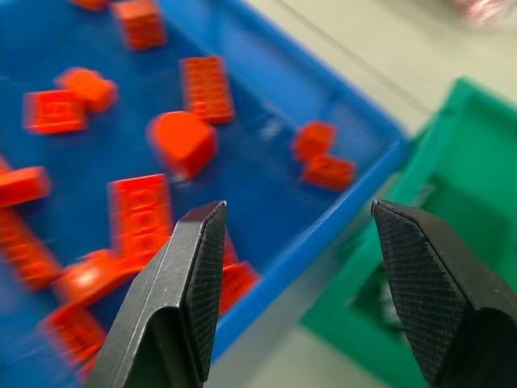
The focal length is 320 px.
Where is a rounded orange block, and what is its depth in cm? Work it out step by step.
Position in the image: (183, 139)
Opposite edges: (159, 115), (207, 163)
Span in pixels = √((207 − 159)² + (163 − 115)²) = 68 px
Real span ≈ 4.6 cm
Depth = focal length × real span ÷ span in pixels = 320 × 4.6 ÷ 68 = 21.6 cm
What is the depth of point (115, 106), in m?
0.24
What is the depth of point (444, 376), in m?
0.07
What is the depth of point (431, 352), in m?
0.07
